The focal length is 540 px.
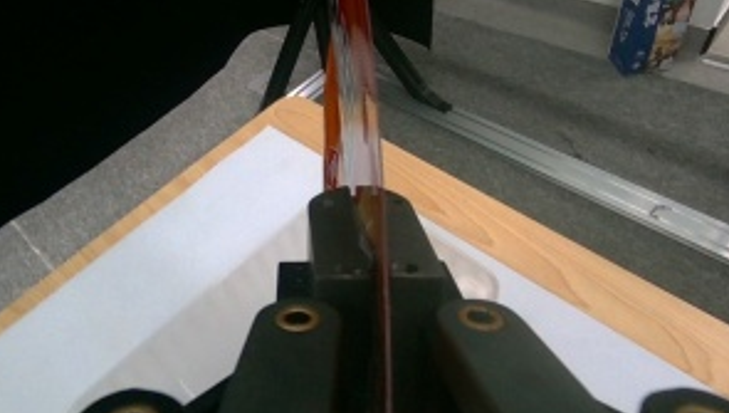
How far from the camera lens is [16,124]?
1091 mm

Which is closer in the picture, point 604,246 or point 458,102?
point 604,246

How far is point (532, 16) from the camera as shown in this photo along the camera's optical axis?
170.1cm

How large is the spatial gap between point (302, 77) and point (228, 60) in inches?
9.61

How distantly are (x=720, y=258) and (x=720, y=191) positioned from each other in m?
0.179

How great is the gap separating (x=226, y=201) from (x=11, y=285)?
104.3 centimetres

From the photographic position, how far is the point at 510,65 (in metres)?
1.565

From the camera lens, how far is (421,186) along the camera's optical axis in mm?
500

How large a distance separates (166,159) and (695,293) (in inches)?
49.48

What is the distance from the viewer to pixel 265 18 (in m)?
1.511

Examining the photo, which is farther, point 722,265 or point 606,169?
point 606,169

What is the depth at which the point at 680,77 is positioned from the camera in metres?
1.466

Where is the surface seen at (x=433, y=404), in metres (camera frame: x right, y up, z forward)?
(0.010, -0.028, 0.077)

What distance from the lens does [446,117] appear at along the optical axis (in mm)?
1459

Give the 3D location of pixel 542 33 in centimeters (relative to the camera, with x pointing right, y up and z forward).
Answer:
(52.0, 51.2, 163.7)

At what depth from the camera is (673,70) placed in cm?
148.7

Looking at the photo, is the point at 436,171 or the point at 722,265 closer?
the point at 436,171

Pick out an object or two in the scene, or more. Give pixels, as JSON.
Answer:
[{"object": "packet", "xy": [352, 90]}]
